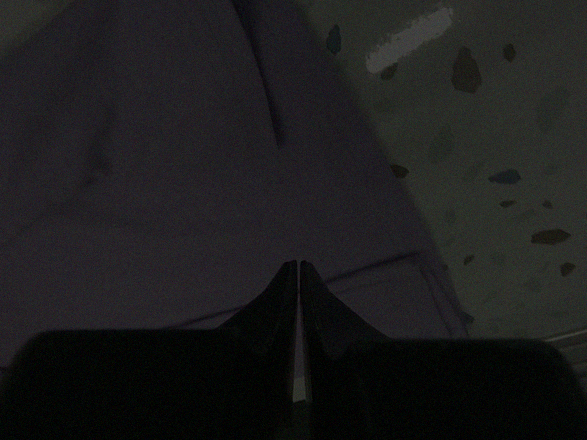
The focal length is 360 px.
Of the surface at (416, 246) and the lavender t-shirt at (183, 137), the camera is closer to the lavender t-shirt at (183, 137).
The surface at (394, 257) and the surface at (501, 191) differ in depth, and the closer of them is the surface at (501, 191).
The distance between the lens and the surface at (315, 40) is 15.3cm.
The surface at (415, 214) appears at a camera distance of 20.7cm.
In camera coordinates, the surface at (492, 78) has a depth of 15.8cm.
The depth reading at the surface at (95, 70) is 16.6cm.
